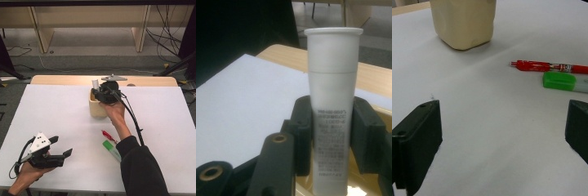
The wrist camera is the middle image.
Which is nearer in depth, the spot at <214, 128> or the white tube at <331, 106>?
the white tube at <331, 106>
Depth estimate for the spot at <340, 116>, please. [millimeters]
78 mm
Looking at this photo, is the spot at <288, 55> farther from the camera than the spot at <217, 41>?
no
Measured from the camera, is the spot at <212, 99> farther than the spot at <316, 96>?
yes
